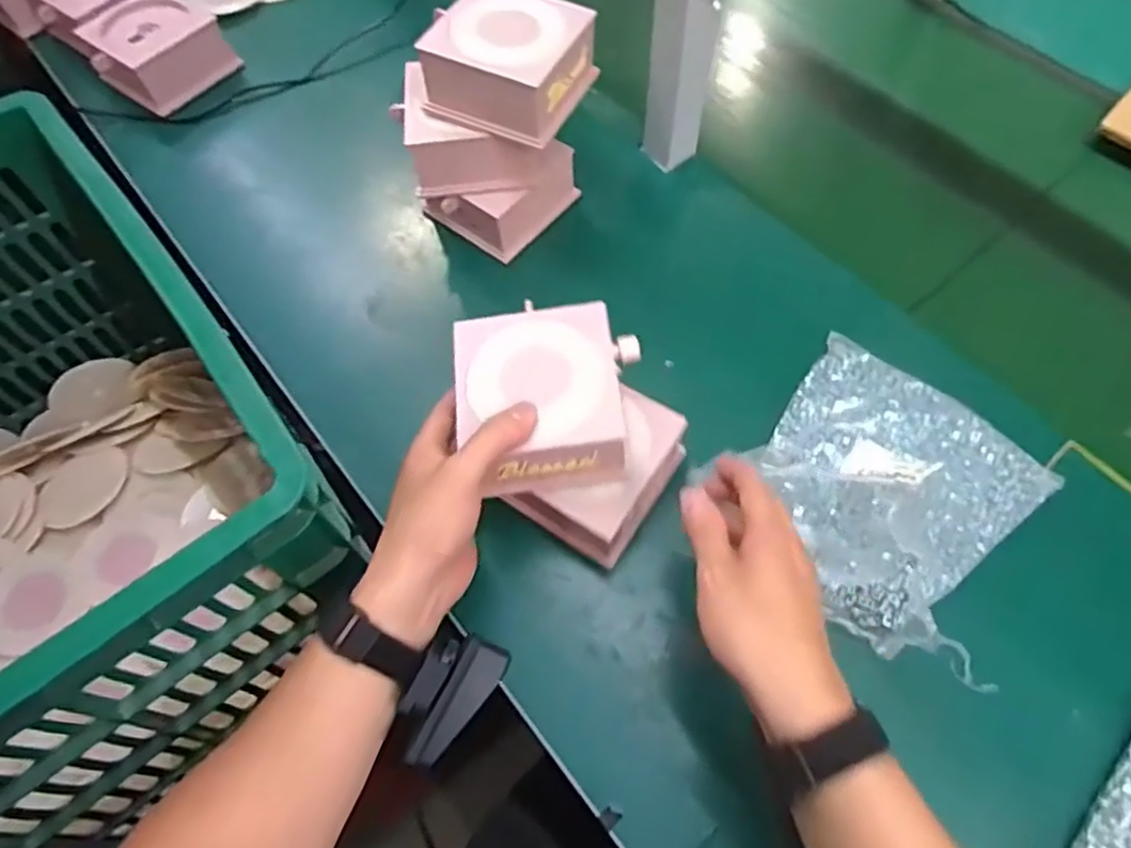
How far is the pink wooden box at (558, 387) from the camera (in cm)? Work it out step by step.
Edges: (528, 305), (528, 491)
Actual size ≈ 12.5 cm
Size in pixels = 491 − 305 = 186 px
Focal length ≈ 700 px
Distance = focal length × actual size ÷ size in pixels = 700 × 12.5 ÷ 186 = 47.0 cm
